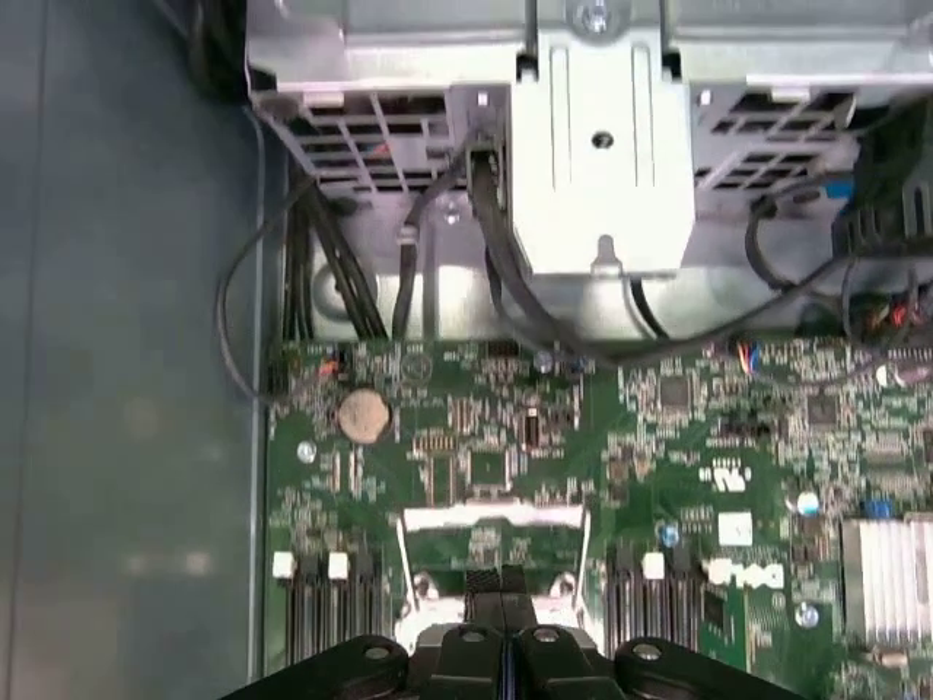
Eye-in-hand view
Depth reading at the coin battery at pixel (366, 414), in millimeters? It's about 226 mm away.
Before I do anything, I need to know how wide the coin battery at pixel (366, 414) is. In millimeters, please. Best guess: 21 mm.
